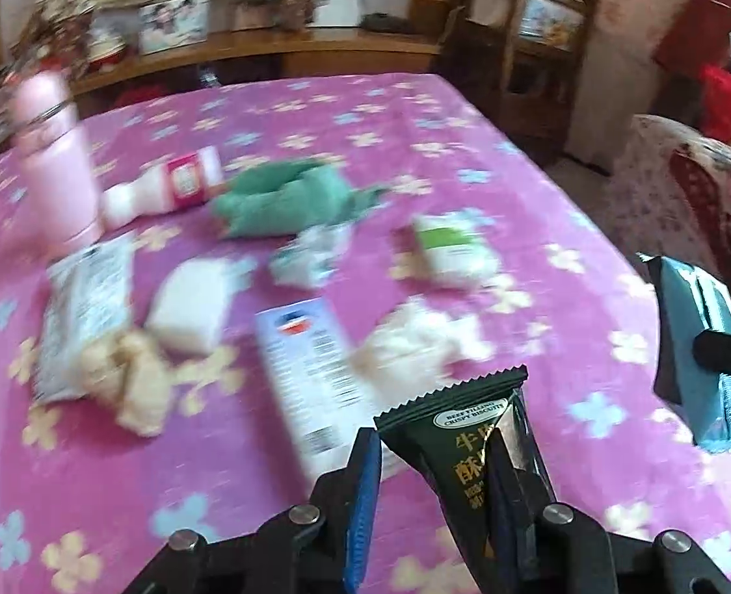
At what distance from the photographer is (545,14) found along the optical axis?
106.4 cm

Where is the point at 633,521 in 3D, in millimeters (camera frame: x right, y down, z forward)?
(156, 132, 170)

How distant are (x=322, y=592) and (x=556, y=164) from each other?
1.766 meters

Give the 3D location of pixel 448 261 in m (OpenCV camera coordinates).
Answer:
(0.060, -0.026, 0.286)

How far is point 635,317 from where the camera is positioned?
291 mm

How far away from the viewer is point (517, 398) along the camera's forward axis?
109 mm

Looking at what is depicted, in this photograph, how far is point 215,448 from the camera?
0.197m

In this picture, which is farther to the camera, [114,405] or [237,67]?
[237,67]

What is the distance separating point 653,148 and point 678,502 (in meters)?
0.869

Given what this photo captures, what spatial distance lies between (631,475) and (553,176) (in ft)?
4.848

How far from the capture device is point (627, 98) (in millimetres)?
1250

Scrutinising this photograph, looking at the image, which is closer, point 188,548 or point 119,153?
point 188,548

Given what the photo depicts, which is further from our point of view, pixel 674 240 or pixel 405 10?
pixel 405 10

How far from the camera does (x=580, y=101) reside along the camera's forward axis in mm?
1340

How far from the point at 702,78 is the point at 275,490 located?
4.400 feet

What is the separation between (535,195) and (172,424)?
41.1 cm

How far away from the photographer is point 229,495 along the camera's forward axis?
0.591ft

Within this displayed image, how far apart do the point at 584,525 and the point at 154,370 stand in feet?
0.667

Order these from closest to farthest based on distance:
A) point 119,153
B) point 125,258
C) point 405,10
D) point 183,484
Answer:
point 183,484 → point 125,258 → point 119,153 → point 405,10

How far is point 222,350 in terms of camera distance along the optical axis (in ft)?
0.794

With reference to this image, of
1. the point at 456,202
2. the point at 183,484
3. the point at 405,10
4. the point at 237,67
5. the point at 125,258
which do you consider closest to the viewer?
the point at 183,484

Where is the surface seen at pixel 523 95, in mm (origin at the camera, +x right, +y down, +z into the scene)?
(538, -749, 1234)

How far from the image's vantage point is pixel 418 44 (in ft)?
4.023
